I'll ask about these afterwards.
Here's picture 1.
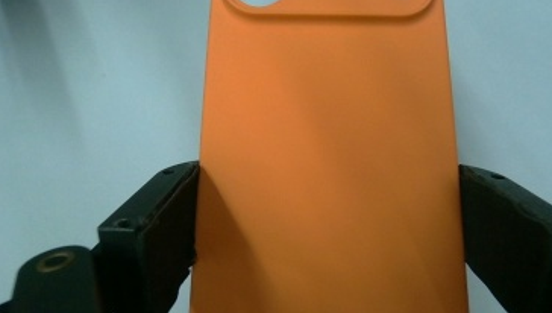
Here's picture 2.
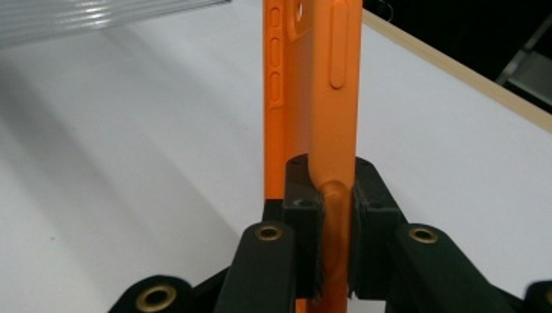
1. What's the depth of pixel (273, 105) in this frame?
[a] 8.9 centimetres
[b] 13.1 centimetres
[b] 13.1 centimetres
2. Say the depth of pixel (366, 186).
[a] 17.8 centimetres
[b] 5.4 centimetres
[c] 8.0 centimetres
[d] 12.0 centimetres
[c] 8.0 centimetres
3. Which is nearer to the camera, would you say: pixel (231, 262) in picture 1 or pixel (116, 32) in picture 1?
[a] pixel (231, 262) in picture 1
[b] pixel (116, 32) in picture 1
[a] pixel (231, 262) in picture 1
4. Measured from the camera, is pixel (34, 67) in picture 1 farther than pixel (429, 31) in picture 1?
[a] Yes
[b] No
[a] Yes
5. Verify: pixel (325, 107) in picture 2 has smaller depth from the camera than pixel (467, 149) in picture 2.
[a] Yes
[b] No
[a] Yes
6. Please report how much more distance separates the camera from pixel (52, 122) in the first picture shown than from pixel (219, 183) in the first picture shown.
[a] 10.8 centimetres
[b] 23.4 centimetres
[a] 10.8 centimetres
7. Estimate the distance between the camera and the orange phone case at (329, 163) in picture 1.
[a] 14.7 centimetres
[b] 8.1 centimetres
[b] 8.1 centimetres
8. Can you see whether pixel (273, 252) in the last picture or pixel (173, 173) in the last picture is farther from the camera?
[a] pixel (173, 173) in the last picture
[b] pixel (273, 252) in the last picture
[a] pixel (173, 173) in the last picture
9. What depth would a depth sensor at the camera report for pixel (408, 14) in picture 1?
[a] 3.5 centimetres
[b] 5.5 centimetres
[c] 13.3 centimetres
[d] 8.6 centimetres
[d] 8.6 centimetres
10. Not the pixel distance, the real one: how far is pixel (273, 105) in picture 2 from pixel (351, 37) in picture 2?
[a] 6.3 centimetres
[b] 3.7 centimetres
[a] 6.3 centimetres
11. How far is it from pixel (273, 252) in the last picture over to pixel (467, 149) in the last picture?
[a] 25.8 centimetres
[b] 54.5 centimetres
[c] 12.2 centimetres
[a] 25.8 centimetres
